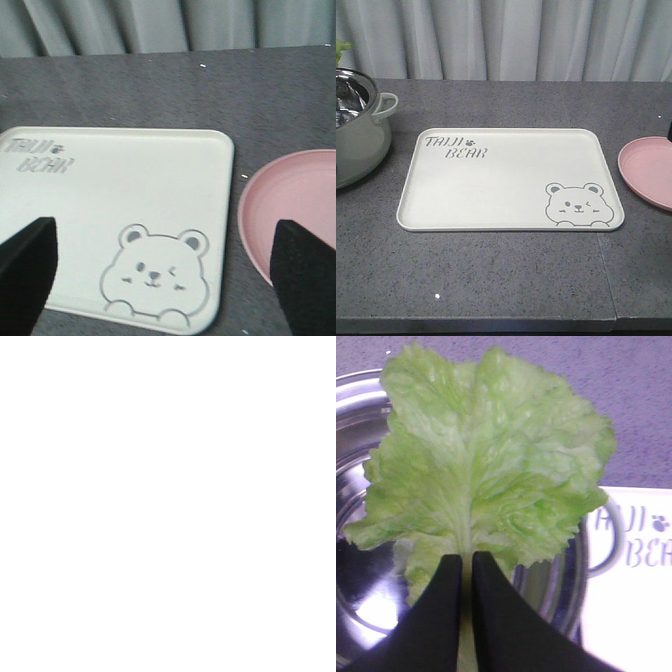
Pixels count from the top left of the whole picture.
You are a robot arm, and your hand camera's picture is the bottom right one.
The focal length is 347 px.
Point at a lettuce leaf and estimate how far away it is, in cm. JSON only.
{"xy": [479, 468], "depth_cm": 14.7}
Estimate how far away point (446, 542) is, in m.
0.143
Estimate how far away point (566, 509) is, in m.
0.156
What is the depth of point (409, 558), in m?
0.140
